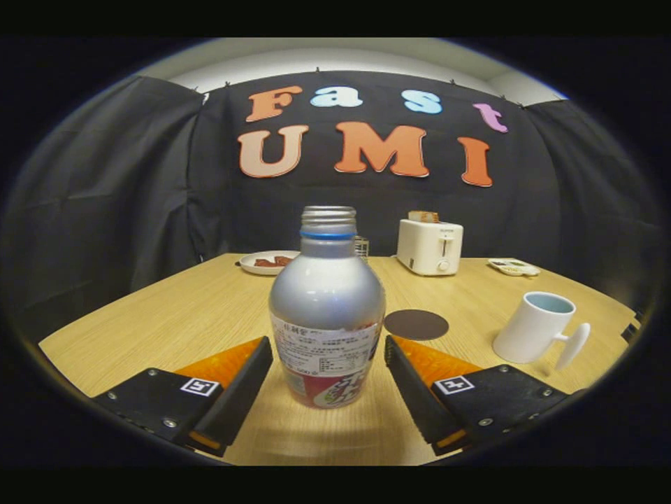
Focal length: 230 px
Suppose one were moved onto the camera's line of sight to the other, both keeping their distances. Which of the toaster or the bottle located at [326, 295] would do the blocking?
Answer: the bottle
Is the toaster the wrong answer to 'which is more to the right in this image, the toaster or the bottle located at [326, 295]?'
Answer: no
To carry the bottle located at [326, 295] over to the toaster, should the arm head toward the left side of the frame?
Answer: no
